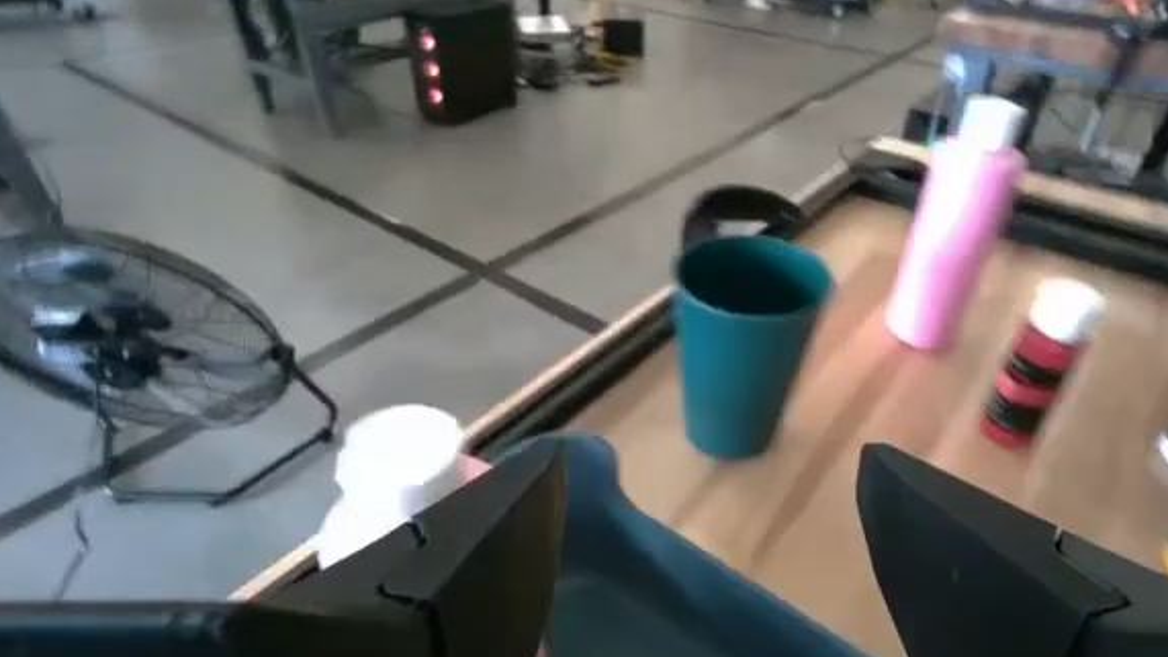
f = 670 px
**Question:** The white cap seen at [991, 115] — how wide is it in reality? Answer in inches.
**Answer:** About 1.3 inches

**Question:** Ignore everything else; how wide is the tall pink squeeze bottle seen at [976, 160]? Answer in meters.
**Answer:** About 0.051 meters

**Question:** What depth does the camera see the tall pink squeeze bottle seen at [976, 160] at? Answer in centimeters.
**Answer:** About 38.9 centimeters

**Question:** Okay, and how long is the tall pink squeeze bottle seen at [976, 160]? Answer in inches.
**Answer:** About 6.5 inches

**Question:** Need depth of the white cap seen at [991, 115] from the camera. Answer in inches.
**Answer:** About 15.1 inches

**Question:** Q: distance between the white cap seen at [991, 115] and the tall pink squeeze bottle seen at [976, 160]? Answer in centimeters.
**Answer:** About 2.6 centimeters

